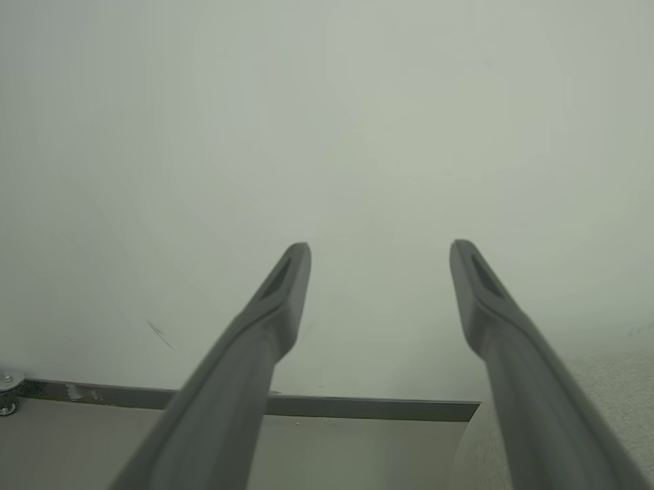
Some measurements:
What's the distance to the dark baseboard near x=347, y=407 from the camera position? 27.5 inches.
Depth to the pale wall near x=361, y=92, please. 19.0 inches.
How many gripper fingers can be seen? There are two gripper fingers.
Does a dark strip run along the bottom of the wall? Yes, it does.
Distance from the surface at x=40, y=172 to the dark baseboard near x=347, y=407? 26.2 inches.
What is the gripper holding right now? Nothing, it's empty.
